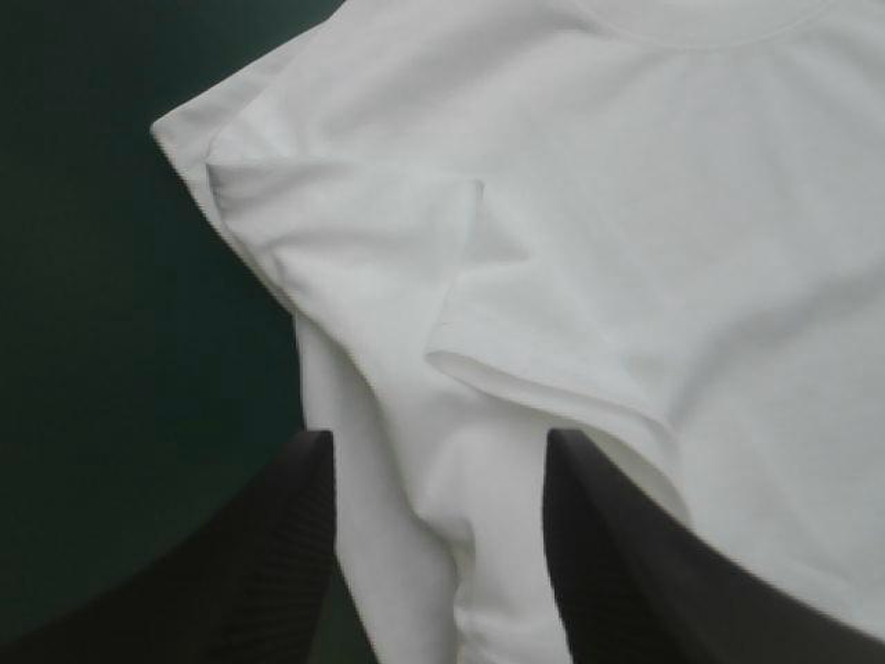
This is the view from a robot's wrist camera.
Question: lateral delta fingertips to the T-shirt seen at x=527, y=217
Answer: 0.036 meters to the right

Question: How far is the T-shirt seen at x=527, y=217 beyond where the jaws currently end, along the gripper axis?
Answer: 0.163 meters

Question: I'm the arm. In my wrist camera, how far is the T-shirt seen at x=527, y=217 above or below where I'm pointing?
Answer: 0.006 meters up

